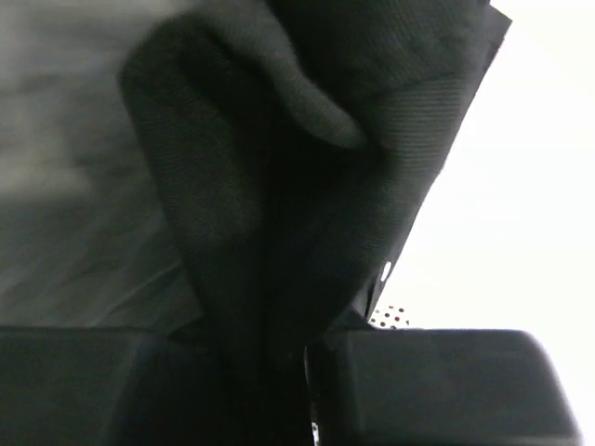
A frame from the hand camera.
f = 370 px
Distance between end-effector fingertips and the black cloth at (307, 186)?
The distance separating the black cloth at (307, 186) from the fingertips is 7.8 cm.
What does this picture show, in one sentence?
It shows a close-up of folded dark fabric just beyond a pair of dark gripper fingers, with a bright white area on the right.
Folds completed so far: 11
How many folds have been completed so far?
11 folds
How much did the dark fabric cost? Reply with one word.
Unknown
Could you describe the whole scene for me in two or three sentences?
Dark, ribbed-looking fabric hangs in folds down the middle of the view, with a smoother dark grey surface to its left. The right side is a bright white background, with a small patch of dark dots on white near the bottom. Two blurry dark gripper fingers reach in along the bottom edge.
